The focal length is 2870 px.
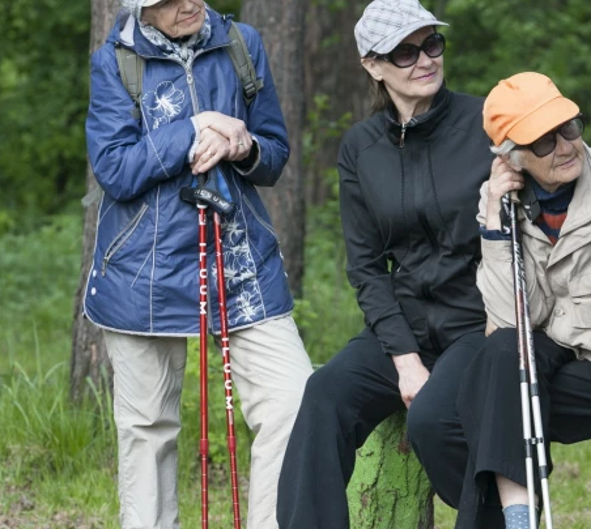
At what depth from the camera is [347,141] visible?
9981 mm

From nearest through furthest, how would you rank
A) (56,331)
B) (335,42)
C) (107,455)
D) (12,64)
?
(107,455) → (56,331) → (335,42) → (12,64)

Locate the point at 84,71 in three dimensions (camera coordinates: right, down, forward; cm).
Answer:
(-213, -195, 2898)

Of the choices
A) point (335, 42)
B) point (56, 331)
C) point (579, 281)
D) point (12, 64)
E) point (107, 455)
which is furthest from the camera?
point (12, 64)

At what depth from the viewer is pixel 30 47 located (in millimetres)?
28901

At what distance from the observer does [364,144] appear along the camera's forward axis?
988 cm

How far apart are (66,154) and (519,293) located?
21.4 metres

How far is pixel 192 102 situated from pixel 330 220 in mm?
12094

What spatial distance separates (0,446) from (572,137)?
5.59 meters

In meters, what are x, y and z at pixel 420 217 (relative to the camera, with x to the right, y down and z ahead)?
(0.41, -0.16, 9.48)

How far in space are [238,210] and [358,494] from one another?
113 cm

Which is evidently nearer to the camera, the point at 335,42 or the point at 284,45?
the point at 284,45

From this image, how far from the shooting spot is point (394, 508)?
401 inches

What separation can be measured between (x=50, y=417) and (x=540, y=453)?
214 inches

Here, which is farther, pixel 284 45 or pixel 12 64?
pixel 12 64

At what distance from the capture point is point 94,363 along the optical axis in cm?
1378

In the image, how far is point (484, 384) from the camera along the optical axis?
8.86 metres

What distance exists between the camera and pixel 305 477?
30.1 ft

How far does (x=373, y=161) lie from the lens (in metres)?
9.77

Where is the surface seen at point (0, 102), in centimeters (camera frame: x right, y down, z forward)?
(-301, -166, 2940)

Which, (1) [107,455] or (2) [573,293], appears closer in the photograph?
(2) [573,293]

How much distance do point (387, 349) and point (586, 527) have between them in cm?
299

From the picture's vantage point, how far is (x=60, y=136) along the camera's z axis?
29401mm
